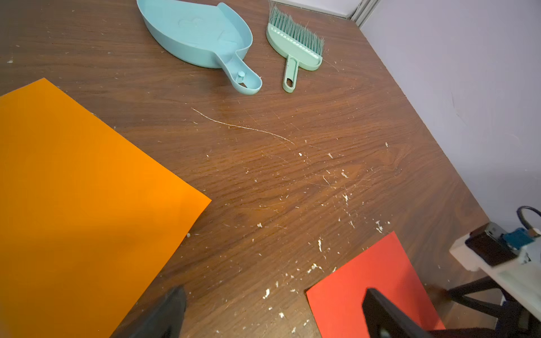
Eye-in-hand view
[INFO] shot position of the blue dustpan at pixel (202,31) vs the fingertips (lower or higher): Higher.
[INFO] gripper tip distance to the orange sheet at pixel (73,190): 18 centimeters.
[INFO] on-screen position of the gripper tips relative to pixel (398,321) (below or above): Above.
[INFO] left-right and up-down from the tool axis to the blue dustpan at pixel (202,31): Left: 10 centimeters; up: 15 centimeters.
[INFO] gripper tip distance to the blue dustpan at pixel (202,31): 33 centimeters.
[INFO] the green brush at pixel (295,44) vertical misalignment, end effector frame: Up: 15 centimeters.
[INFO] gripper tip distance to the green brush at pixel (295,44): 40 centimeters.
